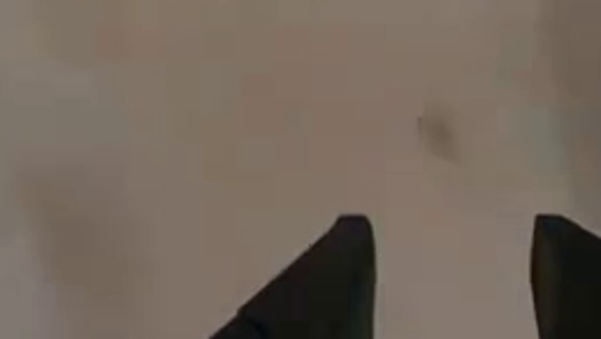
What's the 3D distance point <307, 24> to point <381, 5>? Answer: Roughly 24 millimetres.
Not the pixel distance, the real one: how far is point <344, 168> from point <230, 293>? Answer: Roughly 58 millimetres.
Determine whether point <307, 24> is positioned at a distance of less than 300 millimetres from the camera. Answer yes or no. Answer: Yes.
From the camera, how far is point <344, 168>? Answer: Roughly 246 millimetres.
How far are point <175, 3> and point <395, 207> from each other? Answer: Roughly 96 millimetres.
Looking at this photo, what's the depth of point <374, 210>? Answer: Roughly 248 millimetres.
